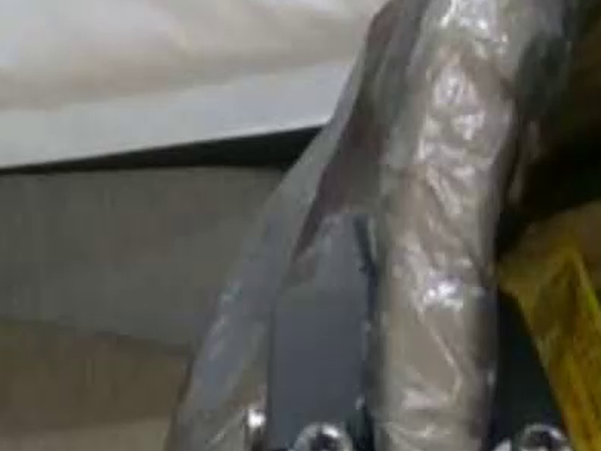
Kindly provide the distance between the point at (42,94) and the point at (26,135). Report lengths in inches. approximately 1.0 inches
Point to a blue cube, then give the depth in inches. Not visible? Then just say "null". null
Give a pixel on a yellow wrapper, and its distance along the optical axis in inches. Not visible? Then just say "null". (584,367), 9.5 inches
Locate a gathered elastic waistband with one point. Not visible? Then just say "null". null
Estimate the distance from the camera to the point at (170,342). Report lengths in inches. approximately 25.6 inches
